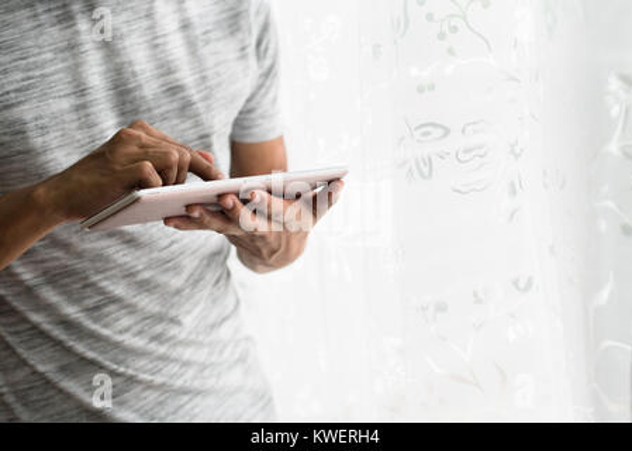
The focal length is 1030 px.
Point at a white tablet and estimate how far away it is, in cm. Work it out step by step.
Position in the image: (201, 195)
Edges: (80, 226), (345, 169)
Size in pixels = sqrt((345 - 80)^2 + (226 - 169)^2) = 271 px
Physical size ≈ 24.0 cm
Distance from the camera = focal length * physical size / size in pixels = 1030 * 24.0 / 271 = 91.2 cm
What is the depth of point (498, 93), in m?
1.124
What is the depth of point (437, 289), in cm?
121.7
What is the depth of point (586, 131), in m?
1.052
